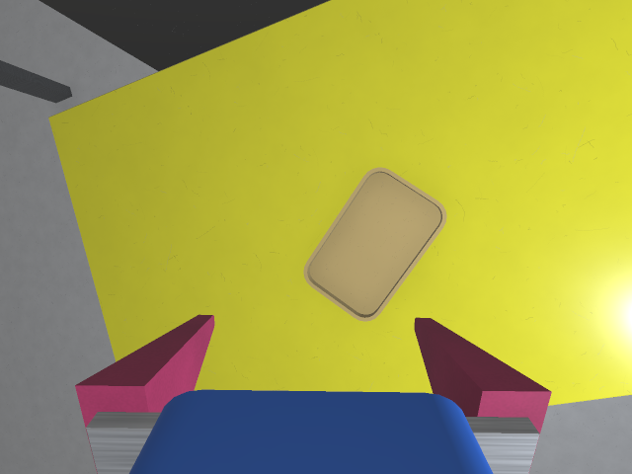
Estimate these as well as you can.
Would moving the gripper 10cm in its pointing direction leave it still before the point at [522, 125]? Yes or no?

yes

How far laterally do the gripper fingers have to travel to be aligned with the tray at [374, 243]?

7.1cm to the right

Along the tool's pointing axis, how far past the tip is the tray?

approximately 27.7cm

